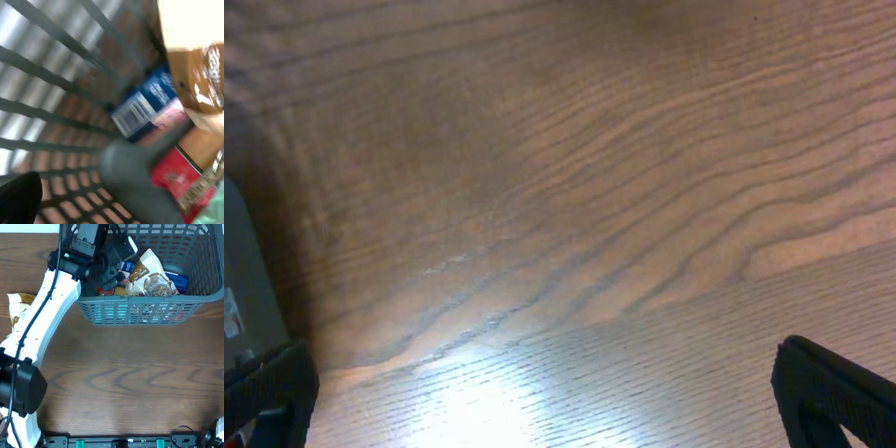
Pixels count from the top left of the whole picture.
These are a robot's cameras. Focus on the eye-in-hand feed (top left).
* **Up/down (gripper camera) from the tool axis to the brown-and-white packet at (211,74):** Up.
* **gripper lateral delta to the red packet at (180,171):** 6 centimetres right.
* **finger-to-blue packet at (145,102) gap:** 15 centimetres.
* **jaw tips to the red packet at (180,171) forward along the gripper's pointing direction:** 11 centimetres.
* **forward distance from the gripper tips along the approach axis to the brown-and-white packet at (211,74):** 11 centimetres.
